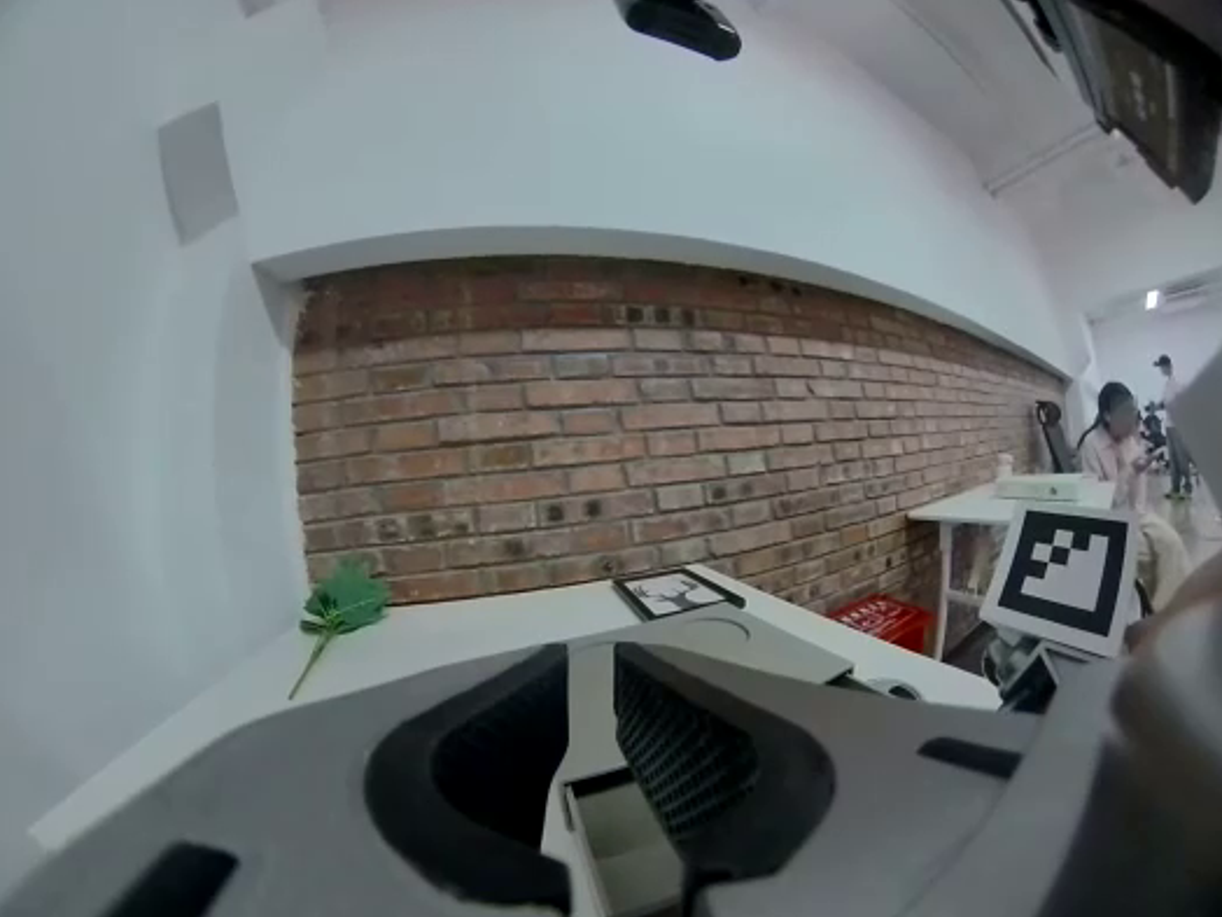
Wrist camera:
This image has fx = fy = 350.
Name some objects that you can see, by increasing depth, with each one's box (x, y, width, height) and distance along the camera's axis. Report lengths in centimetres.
- green leaf: [310, 560, 79, 68]; 49.2 cm
- red plastic crate: [828, 595, 105, 58]; 70.1 cm

